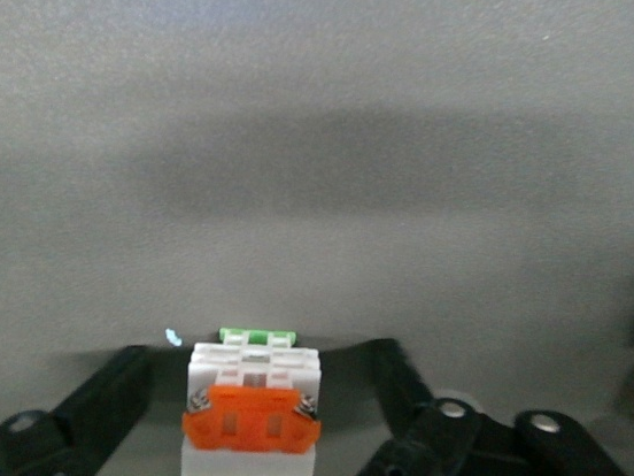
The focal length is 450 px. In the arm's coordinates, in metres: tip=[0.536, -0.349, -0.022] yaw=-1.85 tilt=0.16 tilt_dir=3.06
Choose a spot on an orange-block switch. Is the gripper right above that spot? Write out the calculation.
Orange-block switch: pixel (242, 419)
Spot straight below the gripper: (262, 373)
Gap right in the image ≈ -0.004 m
Gap up in the image ≈ 0.017 m (measured in the arm's xy plane; from this camera angle, the point appears below the landing spot)
Image right, in the arm's axes = (cos(yaw), sin(yaw)) = (cos(-1.85), sin(-1.85)) = (-0.276, -0.961)
Image up, in the arm's axes = (-sin(yaw), cos(yaw)) = (0.961, -0.276)
Move = gap right × image right + gap up × image up = -0.004 × (-0.276, -0.961) + 0.017 × (0.961, -0.276) = (0.017, -0.001) m
New position = tip + move = (0.536, -0.349) + (0.017, -0.001) = (0.553, -0.350) m
Length of the move = √(0.017² + (-0.001)²) = 0.017 m
Lined up (within 0.02 m)? 0.017 < 0.02, so yes
